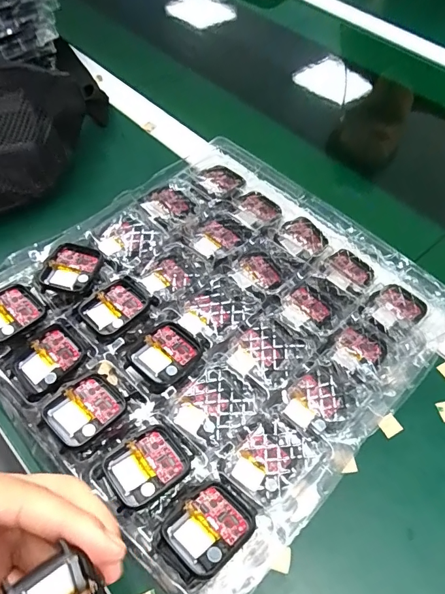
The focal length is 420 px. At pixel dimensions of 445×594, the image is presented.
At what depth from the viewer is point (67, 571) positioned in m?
0.161

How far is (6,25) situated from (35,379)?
0.447m

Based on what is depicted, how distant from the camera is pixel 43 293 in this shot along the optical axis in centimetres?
30.6

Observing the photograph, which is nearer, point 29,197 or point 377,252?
point 377,252

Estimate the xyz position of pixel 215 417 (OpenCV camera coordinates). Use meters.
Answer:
(-0.004, 0.077, 0.265)

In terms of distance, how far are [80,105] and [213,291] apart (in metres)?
0.282

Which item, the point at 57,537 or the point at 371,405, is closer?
the point at 57,537

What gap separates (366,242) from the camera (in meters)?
0.360

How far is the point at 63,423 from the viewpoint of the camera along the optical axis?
0.245 metres

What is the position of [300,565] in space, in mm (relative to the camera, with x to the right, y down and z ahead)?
(49, 170, 258)

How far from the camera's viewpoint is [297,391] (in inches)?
10.91

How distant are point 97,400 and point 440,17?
3.064 feet

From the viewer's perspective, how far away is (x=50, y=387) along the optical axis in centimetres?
26.1

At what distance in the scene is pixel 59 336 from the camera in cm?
28.1

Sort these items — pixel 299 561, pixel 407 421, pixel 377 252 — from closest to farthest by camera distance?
1. pixel 299 561
2. pixel 407 421
3. pixel 377 252

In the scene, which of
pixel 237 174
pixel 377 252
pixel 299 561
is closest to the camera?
pixel 299 561

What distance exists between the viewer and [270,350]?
0.292m

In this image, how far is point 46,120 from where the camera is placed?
0.397m

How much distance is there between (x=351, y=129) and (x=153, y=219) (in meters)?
0.977

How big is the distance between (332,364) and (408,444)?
0.297 feet

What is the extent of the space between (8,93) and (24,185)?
0.083 meters

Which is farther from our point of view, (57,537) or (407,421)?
(407,421)

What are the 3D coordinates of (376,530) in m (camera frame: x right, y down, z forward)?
(0.101, 0.154, 0.271)
